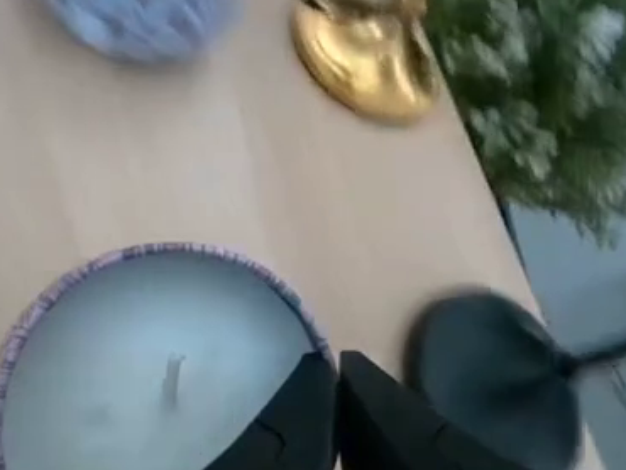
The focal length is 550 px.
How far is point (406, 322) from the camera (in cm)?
17.5
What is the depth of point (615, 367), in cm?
183.6
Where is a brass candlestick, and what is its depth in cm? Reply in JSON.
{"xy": [359, 34], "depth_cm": 20.6}
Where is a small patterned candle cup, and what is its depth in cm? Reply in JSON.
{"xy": [144, 16], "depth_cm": 14.9}
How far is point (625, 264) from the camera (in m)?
2.155
